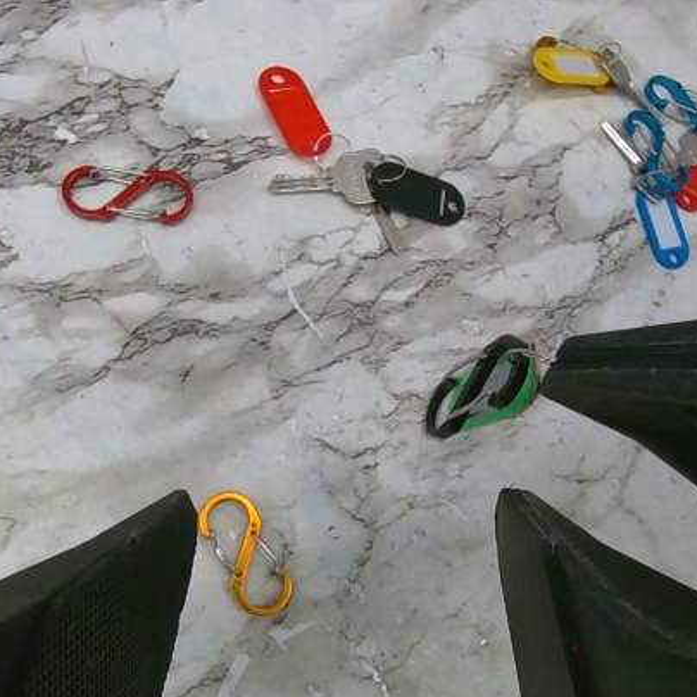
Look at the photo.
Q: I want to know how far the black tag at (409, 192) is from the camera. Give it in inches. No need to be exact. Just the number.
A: 12
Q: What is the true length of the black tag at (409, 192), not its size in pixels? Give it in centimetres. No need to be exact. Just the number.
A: 5
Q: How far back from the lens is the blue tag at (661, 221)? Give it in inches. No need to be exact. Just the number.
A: 14
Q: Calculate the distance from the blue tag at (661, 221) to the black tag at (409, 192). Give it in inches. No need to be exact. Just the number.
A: 6
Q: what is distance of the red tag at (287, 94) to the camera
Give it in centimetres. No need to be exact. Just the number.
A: 31
